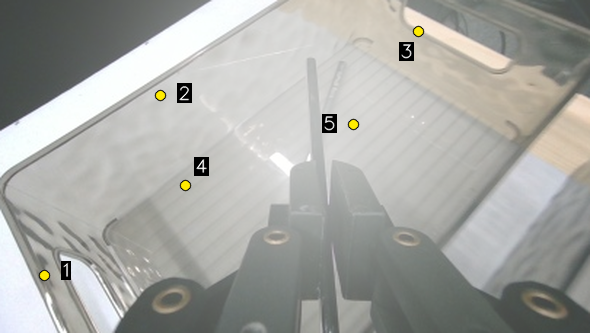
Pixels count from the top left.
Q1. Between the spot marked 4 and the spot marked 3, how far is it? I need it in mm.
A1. 202 mm

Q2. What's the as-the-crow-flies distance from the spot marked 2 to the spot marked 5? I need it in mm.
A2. 131 mm

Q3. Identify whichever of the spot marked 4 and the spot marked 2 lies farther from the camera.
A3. the spot marked 4

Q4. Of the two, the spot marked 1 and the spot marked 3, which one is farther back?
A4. the spot marked 3

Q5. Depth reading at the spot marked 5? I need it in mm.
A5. 231 mm

